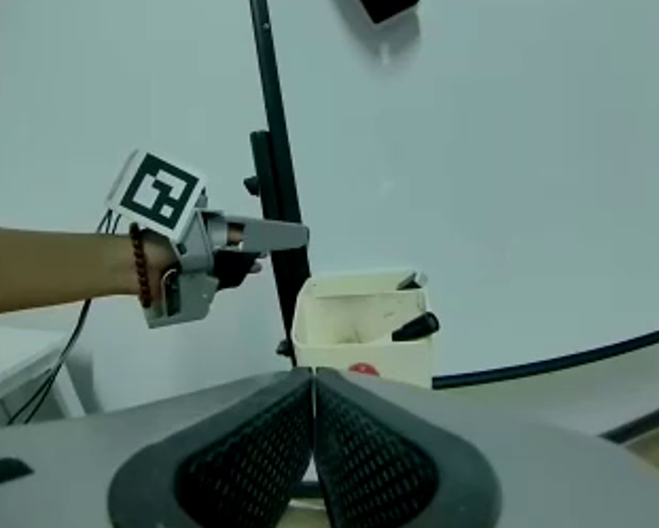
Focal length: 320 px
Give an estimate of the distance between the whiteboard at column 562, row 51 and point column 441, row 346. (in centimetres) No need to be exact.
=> It comes to 35 cm.
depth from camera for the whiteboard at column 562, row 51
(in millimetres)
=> That's 249 mm.
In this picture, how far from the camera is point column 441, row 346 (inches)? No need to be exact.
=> Looks like 14 in.
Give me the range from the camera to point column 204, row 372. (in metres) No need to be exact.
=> 0.44 m from the camera.
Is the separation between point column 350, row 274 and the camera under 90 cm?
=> Yep
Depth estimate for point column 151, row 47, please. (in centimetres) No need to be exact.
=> Looks like 31 cm.
